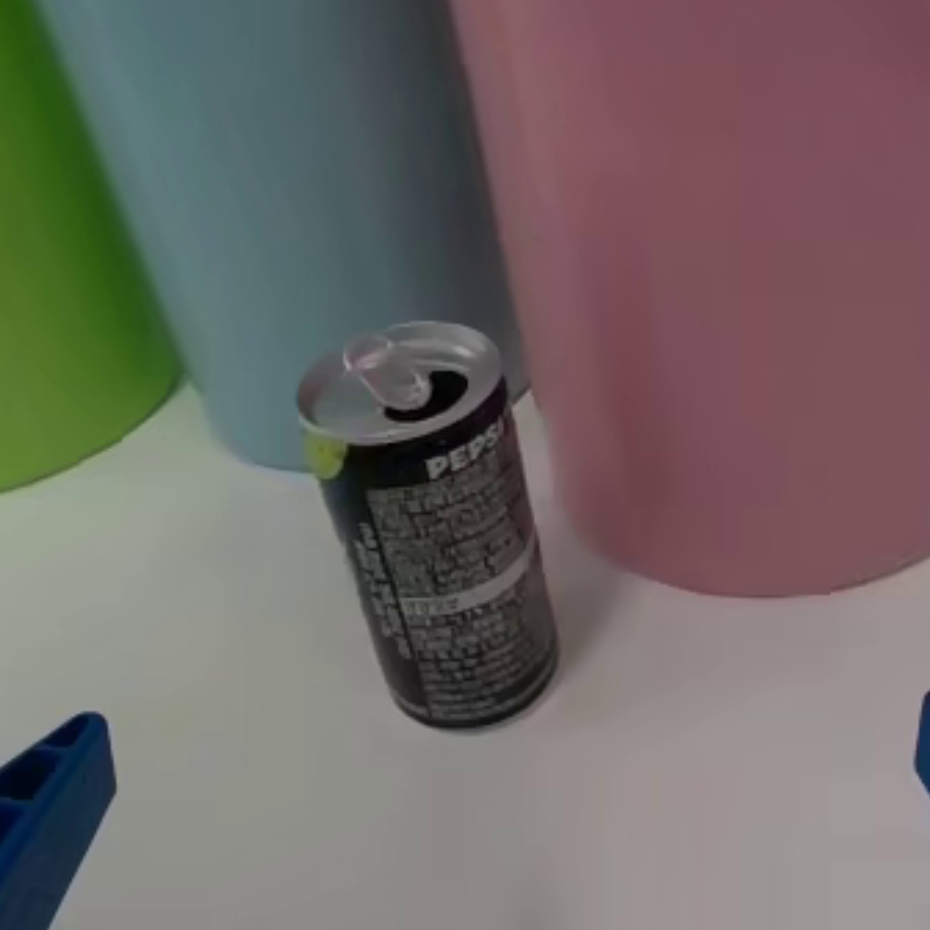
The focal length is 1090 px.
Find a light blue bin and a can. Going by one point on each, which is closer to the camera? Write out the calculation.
Light blue bin: at (269, 65), depth ≈ 34.0 cm
Can: at (422, 463), depth ≈ 25.4 cm
Comparison: 25.4 < 34.0
Closer to the camera: can
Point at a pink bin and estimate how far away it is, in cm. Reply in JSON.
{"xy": [754, 81], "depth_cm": 24.3}
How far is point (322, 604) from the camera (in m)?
0.362
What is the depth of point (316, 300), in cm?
38.7
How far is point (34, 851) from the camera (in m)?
0.117
